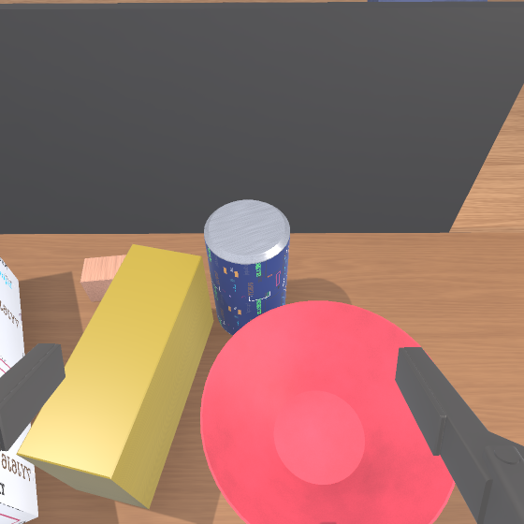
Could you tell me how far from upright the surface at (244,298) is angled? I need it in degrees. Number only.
0
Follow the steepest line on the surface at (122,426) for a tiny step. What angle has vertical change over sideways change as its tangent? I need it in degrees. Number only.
0
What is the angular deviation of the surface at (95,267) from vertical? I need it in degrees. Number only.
90
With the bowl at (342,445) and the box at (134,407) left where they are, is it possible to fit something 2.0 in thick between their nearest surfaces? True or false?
False
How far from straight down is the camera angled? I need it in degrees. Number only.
39
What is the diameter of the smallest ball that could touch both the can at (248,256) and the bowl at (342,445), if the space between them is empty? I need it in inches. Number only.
0.4
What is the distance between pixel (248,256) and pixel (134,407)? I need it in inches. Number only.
4.8
